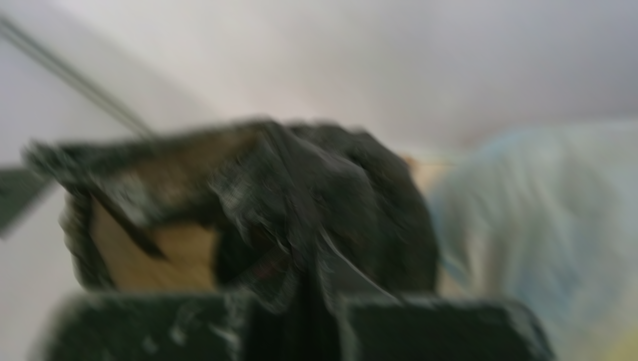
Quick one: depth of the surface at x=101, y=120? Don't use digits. Eight hundred thirteen millimetres
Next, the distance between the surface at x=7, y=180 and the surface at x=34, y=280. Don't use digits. Six hundred thirty-one millimetres
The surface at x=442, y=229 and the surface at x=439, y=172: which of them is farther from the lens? The surface at x=439, y=172
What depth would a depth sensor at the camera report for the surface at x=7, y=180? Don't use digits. Two hundred fifty-one millimetres
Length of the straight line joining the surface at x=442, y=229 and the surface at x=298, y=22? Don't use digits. Three hundred sixty-seven millimetres
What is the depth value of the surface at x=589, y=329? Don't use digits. One hundred sixty-four millimetres
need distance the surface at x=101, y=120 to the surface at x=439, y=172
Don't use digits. Eight hundred sixteen millimetres
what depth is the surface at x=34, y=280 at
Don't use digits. Seven hundred six millimetres
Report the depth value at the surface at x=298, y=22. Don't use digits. Four hundred ninety millimetres
